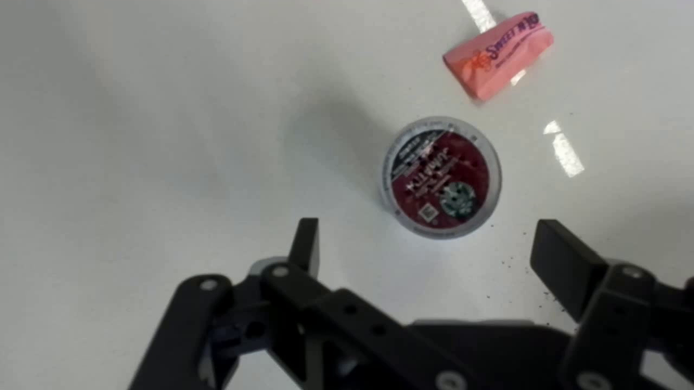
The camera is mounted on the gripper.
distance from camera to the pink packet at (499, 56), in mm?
That's 208 millimetres.

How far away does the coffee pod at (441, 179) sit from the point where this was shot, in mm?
That's 165 millimetres.

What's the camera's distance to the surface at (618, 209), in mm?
I'd estimate 208 millimetres.

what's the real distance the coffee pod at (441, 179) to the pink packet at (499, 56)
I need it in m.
I'd say 0.088 metres.

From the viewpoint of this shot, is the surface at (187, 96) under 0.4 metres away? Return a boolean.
True

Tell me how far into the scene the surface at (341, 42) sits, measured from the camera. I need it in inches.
Looks like 8.5 inches.

